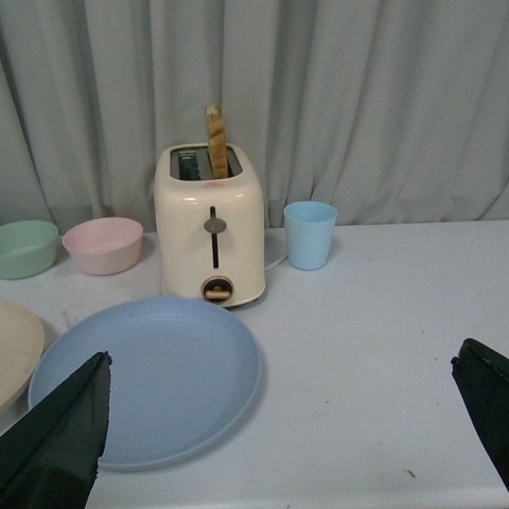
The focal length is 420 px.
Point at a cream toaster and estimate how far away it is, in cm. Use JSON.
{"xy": [208, 216], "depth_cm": 47.1}
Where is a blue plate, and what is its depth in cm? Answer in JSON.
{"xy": [187, 363], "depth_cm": 46.5}
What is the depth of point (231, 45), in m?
0.56
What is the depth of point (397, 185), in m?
0.70
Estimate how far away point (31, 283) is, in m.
0.62
